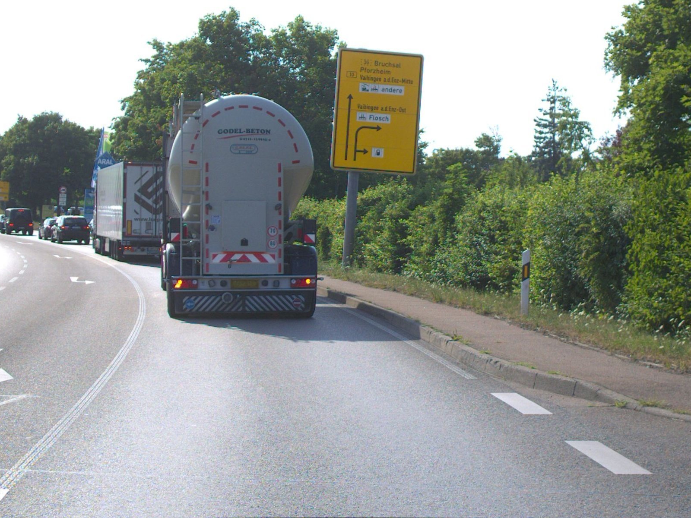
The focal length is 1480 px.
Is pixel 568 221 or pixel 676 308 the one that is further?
pixel 568 221

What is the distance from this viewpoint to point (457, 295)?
28539 mm

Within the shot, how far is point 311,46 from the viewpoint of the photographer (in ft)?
250

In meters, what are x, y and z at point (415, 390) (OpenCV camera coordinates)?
(0.68, 1.28, 14.49)

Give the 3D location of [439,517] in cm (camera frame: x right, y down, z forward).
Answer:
(51, 141, 810)

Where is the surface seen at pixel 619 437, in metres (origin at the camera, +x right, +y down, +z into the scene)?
(2.10, 1.36, 11.35)

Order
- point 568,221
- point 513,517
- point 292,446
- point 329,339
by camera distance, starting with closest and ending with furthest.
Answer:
point 513,517
point 292,446
point 329,339
point 568,221

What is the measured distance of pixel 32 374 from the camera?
50.7ft

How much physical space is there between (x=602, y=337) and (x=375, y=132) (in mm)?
25124

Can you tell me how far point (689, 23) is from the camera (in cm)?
2334

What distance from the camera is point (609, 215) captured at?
22.1 m

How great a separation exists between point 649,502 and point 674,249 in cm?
1070

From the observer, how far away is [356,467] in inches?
384

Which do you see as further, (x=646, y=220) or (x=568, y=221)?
(x=568, y=221)

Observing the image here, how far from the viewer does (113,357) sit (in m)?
17.4

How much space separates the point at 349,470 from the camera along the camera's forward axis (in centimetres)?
974

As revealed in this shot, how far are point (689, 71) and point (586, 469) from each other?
13.6 m

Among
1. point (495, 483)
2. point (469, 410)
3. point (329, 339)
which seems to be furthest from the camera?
point (329, 339)

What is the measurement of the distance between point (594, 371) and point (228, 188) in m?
10.7

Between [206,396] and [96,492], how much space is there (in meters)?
5.00

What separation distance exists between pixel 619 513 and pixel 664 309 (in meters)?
11.0

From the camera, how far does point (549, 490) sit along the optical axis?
357 inches

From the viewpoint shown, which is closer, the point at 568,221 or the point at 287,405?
the point at 287,405
